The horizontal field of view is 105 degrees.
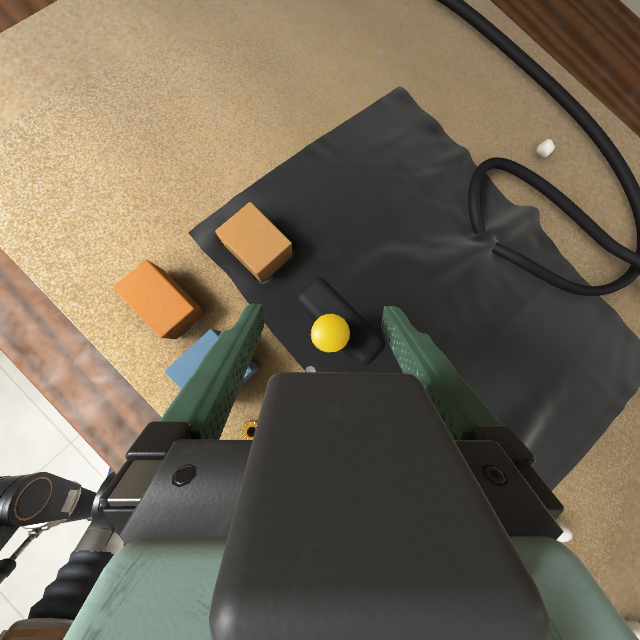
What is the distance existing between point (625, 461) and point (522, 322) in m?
0.286

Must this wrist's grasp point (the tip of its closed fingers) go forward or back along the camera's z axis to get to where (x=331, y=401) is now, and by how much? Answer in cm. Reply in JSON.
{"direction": "back", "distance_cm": 12.6}

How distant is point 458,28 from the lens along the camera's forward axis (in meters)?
0.506

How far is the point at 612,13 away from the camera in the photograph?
0.558 metres

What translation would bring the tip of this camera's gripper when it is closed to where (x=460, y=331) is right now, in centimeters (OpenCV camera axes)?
(23.7, 2.2, 25.0)

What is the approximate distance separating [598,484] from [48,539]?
5.616 feet

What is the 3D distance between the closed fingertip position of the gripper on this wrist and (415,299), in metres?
0.299

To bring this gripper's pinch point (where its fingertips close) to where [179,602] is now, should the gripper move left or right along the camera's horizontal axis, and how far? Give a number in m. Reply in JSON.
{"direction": "left", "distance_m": 0.023}

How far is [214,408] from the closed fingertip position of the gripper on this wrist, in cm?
9.8

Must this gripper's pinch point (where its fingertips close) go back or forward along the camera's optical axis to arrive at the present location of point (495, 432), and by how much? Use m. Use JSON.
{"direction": "back", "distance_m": 0.094}

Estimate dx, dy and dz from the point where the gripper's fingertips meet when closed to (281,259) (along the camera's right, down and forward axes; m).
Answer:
(-0.062, -0.091, 0.211)

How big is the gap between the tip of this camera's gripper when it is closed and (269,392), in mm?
125

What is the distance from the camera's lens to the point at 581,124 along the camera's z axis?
494 millimetres

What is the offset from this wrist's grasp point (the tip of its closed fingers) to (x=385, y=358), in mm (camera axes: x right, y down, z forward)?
(105, 66, 233)

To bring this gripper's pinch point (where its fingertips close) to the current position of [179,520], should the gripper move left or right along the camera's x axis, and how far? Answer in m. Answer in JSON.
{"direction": "left", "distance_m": 0.028}

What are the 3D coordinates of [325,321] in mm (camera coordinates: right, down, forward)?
(3, 1, 125)

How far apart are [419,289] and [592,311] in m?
0.329

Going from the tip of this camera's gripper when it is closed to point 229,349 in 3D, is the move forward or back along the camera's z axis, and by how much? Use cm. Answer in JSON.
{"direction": "back", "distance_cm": 5.6}

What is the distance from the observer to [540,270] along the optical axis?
1.340ft

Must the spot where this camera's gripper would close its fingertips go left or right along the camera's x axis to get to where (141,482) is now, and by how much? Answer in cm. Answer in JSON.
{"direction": "left", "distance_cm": 4.5}
